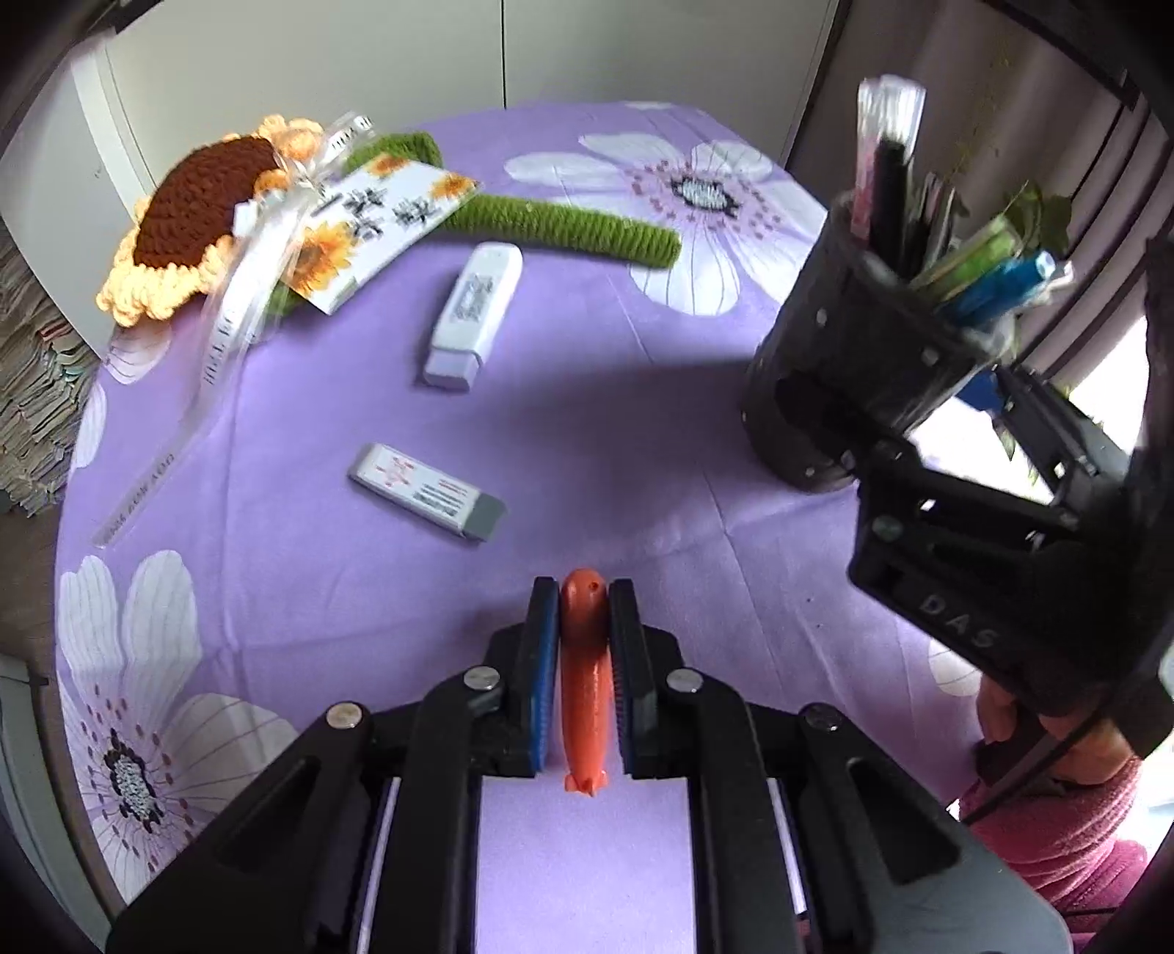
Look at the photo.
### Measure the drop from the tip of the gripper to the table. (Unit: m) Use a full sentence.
To bring its tips level with the table, the hand must descend 0.015 m.

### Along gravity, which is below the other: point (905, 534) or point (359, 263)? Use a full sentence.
The one that's lower is point (359, 263).

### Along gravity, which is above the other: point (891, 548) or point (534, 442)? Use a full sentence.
The one that's higher is point (891, 548).

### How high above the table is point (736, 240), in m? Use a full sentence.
Relative to the table, the height of point (736, 240) is 0.000 m.

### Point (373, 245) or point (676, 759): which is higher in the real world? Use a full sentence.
The one that's higher is point (676, 759).

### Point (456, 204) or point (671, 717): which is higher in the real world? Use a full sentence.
Of point (456, 204) and point (671, 717), point (671, 717) is higher.

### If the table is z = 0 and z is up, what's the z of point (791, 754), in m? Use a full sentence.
Point (791, 754) is 0.074 m above the table.

